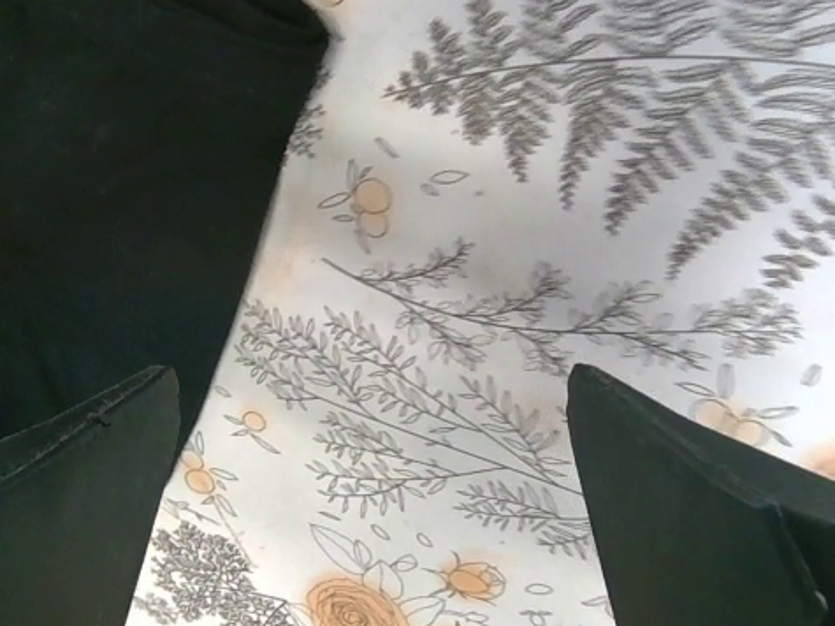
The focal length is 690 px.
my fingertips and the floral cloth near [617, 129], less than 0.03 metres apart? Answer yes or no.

no

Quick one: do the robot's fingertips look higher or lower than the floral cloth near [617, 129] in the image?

lower

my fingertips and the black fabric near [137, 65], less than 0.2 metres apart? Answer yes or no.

yes

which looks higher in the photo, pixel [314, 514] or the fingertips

the fingertips

